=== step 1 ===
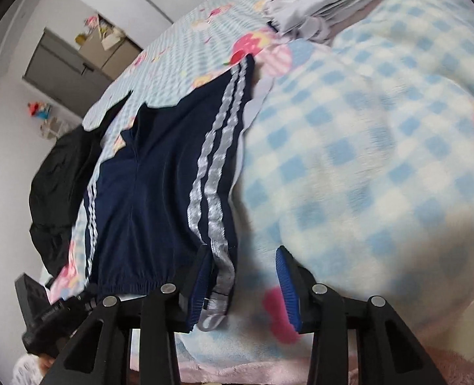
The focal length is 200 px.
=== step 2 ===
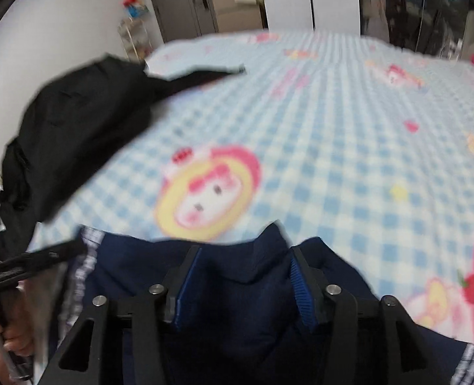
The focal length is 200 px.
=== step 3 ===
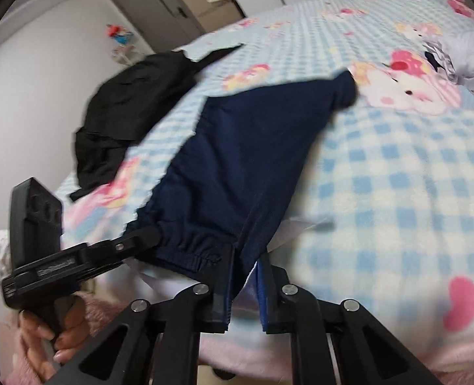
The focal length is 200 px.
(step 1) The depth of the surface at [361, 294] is 7.8 cm.
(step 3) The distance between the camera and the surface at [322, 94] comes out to 19.2 cm.
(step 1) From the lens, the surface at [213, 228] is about 12.9 cm away.
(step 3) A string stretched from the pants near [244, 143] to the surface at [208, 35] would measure 136.1 cm.
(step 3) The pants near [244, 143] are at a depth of 18.2 cm.
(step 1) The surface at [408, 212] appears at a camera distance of 7.6 cm.
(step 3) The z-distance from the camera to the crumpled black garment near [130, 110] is 45.9 cm.
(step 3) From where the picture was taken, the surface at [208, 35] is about 105.3 cm away.
